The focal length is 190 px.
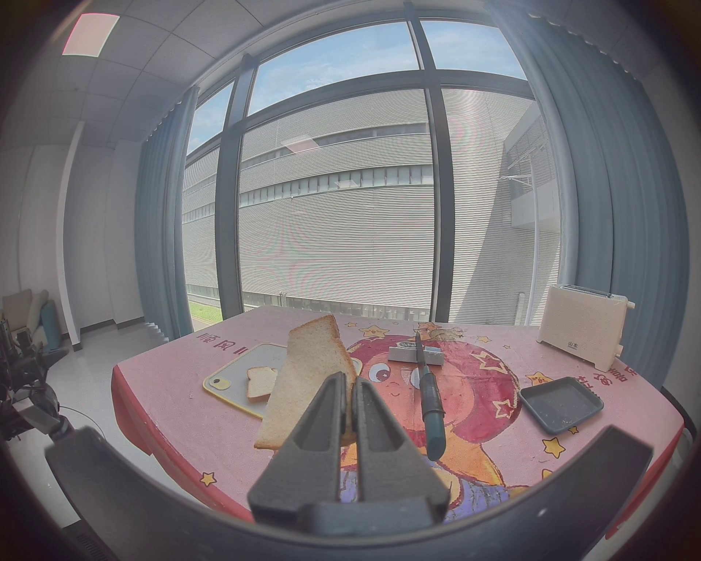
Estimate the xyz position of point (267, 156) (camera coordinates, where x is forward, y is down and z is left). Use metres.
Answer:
(1.144, -0.890, 0.582)

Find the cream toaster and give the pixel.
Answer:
(582,325)

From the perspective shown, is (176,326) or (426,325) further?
(176,326)

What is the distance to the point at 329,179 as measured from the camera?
1.03m

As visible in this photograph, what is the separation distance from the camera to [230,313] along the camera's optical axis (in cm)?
133.7

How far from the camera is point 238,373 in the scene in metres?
0.31

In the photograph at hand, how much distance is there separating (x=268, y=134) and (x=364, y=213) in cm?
97.8

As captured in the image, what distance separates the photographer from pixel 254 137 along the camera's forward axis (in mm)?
1153

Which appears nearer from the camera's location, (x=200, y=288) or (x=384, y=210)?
(x=384, y=210)

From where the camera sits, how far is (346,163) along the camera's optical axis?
3.224 feet

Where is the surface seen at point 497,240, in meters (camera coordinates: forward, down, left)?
(0.763, -0.199, -0.715)

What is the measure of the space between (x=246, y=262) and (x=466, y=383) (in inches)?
59.67

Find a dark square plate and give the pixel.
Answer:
(560, 401)

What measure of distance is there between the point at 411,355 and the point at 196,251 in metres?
2.03

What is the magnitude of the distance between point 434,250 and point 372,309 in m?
0.48

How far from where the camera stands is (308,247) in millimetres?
1159

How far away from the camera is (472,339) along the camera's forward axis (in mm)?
451

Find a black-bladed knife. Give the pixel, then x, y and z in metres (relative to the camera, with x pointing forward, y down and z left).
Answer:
(429, 397), at (0.196, 0.138, -0.096)

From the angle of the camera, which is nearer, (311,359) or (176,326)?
(311,359)

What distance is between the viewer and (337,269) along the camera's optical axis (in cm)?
112.2
